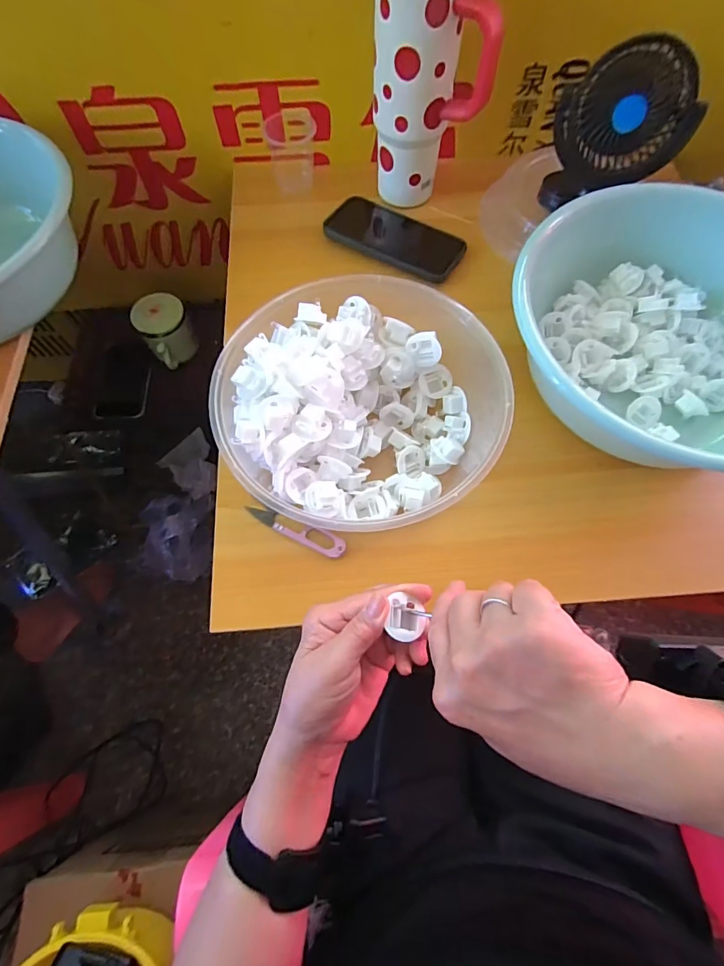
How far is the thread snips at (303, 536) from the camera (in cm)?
39.9
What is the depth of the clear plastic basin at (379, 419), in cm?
40.7
